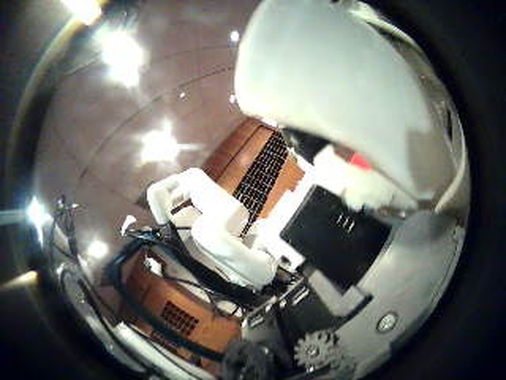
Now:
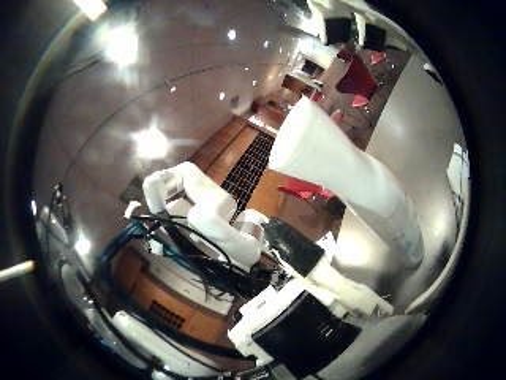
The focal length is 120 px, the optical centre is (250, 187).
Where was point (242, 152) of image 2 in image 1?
[257, 153]
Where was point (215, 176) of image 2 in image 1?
[231, 179]
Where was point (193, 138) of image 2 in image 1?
[206, 142]
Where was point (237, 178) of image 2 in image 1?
[253, 179]
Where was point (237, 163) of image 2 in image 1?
[253, 165]
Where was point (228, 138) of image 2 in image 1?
[242, 139]
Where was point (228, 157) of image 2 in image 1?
[243, 159]
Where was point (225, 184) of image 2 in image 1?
[241, 186]
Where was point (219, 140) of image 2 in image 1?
[233, 141]
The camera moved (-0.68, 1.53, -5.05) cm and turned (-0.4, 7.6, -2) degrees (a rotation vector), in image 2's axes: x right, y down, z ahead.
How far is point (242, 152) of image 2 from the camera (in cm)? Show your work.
Match in image 1: (257, 153)
Lens distortion: small
With the camera's turn undone = (257, 153) rotated by (0.4, -7.6, 2) degrees = (242, 152)
Shift in x = 242 − 242 = 0 px, too small to triangulate
Depth ≈ 406.2 cm
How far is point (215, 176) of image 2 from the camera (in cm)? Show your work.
Match in image 1: (231, 179)
Lens distortion: small
With the camera's turn undone = (231, 179) rotated by (0.4, -7.6, 2) degrees = (215, 177)
Shift in y = 177 − 176 = 1 px, too small to triangulate
Depth ≈ 352.7 cm
